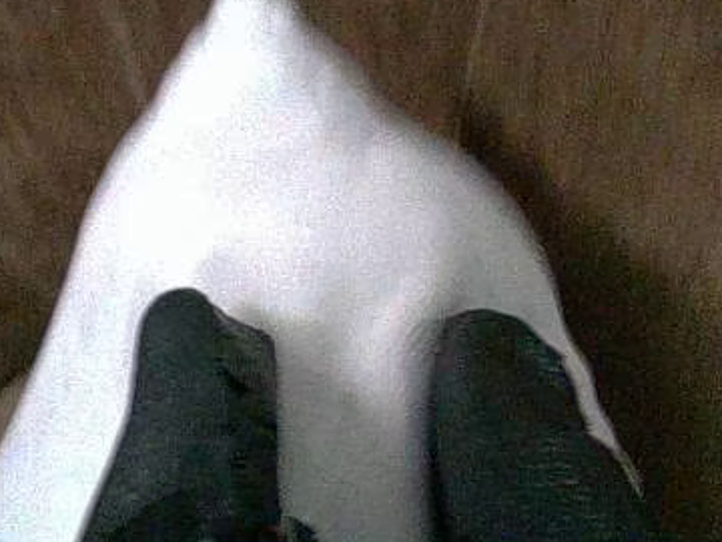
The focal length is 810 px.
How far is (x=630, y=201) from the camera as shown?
26.5 cm

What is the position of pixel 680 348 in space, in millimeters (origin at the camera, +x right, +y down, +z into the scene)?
(95, 23, 256)

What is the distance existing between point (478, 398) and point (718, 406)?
19.6cm

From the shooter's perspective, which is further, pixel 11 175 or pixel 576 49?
pixel 11 175

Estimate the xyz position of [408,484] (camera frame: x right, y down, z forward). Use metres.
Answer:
(0.004, 0.020, 0.078)

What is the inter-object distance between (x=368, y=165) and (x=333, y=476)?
4.9 cm

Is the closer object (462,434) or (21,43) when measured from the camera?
(462,434)

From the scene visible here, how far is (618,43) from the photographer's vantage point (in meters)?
0.258

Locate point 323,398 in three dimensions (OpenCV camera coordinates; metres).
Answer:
(-0.004, 0.013, 0.085)

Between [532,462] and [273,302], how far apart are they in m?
0.041

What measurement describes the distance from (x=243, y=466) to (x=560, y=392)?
0.030 metres

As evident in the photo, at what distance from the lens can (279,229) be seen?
11.0 cm

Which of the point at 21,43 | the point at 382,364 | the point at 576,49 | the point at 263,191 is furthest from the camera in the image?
the point at 21,43

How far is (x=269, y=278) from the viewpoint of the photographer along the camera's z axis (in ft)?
0.337

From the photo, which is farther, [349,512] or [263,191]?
[263,191]

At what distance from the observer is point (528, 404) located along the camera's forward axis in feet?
0.244

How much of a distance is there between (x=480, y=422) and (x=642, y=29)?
0.210m

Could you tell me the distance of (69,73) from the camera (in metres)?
0.418

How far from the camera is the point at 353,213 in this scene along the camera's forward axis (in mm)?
107

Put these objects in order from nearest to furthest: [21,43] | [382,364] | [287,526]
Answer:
[287,526] → [382,364] → [21,43]

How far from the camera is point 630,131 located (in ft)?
0.854

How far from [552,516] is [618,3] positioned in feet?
0.743

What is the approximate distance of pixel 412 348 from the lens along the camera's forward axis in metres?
0.090
